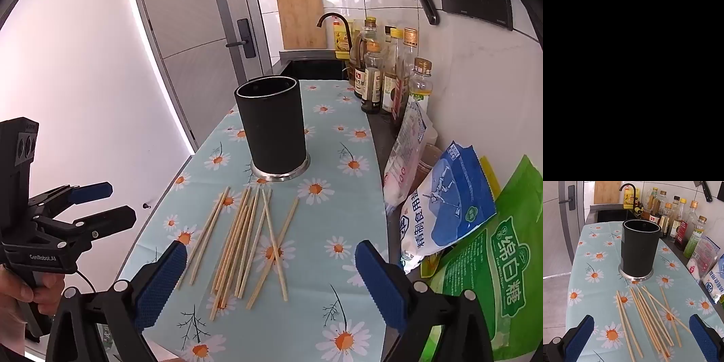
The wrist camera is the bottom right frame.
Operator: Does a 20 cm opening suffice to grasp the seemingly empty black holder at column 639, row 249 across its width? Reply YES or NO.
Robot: YES
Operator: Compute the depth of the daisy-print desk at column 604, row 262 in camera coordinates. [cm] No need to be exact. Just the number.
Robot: 41
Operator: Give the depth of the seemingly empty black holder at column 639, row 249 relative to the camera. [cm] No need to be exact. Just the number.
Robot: 29
